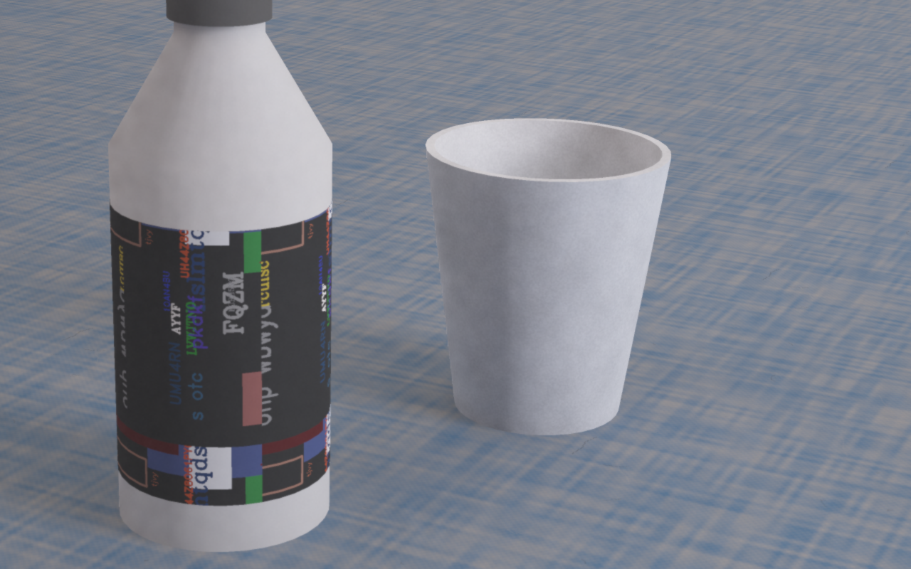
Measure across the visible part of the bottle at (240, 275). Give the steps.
True size ≈ 6.3 cm
Edge pixels: (112, 275), (331, 275)
Apparent size = 331 - 112 = 219 px
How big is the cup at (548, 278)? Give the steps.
True size ≈ 11.6 cm
Edge pixels: (548, 119), (548, 434)
Apparent size = 434 - 119 = 315 px
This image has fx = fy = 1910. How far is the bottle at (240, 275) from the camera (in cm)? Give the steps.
Depth = focal length * true size / apparent size = 1910 * 6.3 / 219 = 54.9 cm
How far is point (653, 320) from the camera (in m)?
0.764
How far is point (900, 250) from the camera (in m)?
0.862
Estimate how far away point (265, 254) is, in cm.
53.6
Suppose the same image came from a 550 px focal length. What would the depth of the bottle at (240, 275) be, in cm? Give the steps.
Depth = focal length * true size / apparent size = 550 * 6.3 / 219 = 15.8 cm
